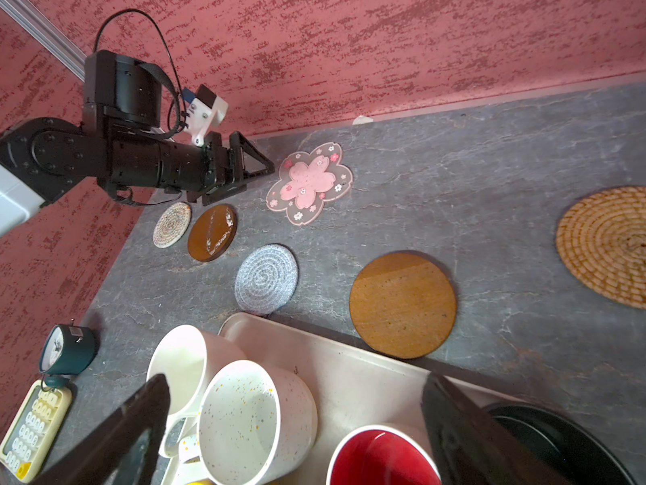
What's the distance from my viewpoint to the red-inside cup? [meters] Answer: 0.246 meters
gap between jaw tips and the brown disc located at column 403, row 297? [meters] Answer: 0.238 meters
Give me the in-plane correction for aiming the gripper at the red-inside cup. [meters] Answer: right: 0.078 meters / down: 0.190 meters
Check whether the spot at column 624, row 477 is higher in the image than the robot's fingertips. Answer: no
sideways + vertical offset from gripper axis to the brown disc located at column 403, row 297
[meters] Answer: right: 0.121 meters / down: 0.100 meters
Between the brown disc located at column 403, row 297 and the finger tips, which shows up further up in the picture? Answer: the brown disc located at column 403, row 297
